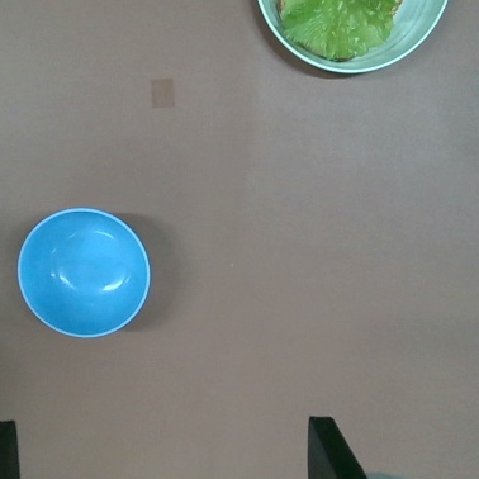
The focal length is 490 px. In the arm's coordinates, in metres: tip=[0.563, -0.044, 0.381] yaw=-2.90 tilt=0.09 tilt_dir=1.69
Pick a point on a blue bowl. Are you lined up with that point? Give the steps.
Blue bowl: at (84, 268)
Going straight down, the gripper lands at: (191, 237)
Error right in the image ≈ -0.119 m
Error up in the image ≈ -0.030 m
Image right, in the arm's axes = (cos(yaw), sin(yaw)) = (cos(-2.90), sin(-2.90)) = (-0.971, -0.239)
Image up, in the arm's axes = (-sin(yaw), cos(yaw)) = (0.239, -0.971)
Move = error right × image right + error up × image up = -0.119 × (-0.971, -0.239) + (-0.030) × (0.239, -0.971) = (0.108, 0.058) m
New position = tip + move = (0.563, -0.044) + (0.108, 0.058) = (0.671, 0.014) m
Length of the move = √(0.108² + 0.058²) = 0.123 m
Lined up (within 0.02 m)? 0.123 ≥ 0.02, so no
